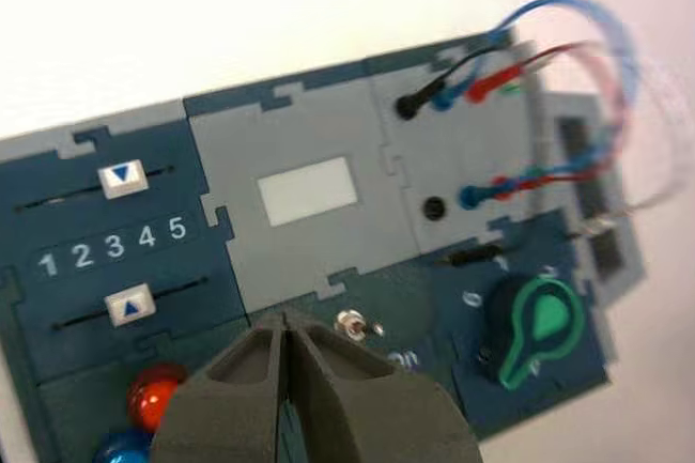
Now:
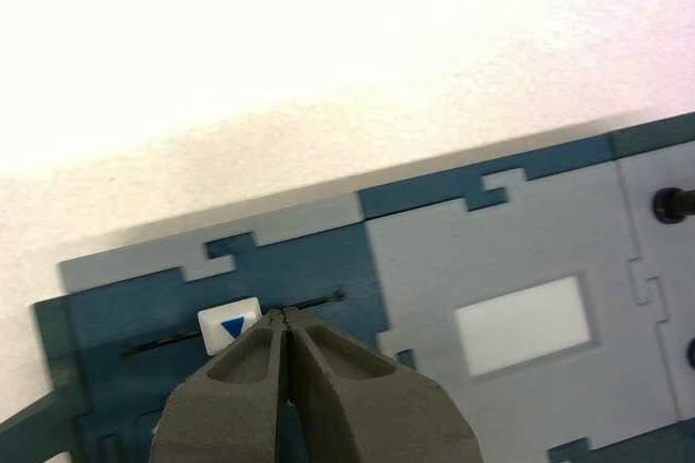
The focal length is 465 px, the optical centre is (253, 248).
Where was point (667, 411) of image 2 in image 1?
[411, 247]
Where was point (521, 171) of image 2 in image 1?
[300, 84]
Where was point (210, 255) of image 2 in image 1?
[76, 141]
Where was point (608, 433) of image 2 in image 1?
[371, 263]
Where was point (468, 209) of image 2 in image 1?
[263, 110]
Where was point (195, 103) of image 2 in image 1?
[83, 56]
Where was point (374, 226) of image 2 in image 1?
[195, 121]
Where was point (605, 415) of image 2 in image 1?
[368, 251]
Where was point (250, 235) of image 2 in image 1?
[105, 128]
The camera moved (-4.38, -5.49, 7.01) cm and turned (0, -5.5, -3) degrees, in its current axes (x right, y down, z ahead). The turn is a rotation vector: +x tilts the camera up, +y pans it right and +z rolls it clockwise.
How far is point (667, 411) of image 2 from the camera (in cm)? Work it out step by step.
Match in image 1: (411, 247)
Lens distortion: small
With the camera's turn undone = (411, 247) rotated by (0, 5.5, 3) degrees = (462, 257)
Parallax in x = 462 − 667 = -205 px
Pixels from centre = 462 − 253 = 209 px
Depth = (focal length × move right − pixels from centre × move ahead) ÷ parallax = (465 × (-4.38) − 209 × 7.01) ÷ (-205) = (-2036.7 − 1465.09) ÷ (-205) = -3501.79 ÷ (-205) = 17.1 cm
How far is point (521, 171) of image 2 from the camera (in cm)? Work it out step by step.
Match in image 1: (300, 84)
Lens distortion: small
With the camera's turn undone = (300, 84) rotated by (0, 5.5, 3) degrees = (354, 85)
Parallax in x = 354 − 521 = -167 px
Pixels from centre = 354 − 253 = 101 px
Depth = (focal length × move right − pixels from centre × move ahead) ÷ parallax = (465 × (-4.38) − 101 × 7.01) ÷ (-167) = (-2036.7 − 708.01) ÷ (-167) = -2744.71 ÷ (-167) = 16.4 cm
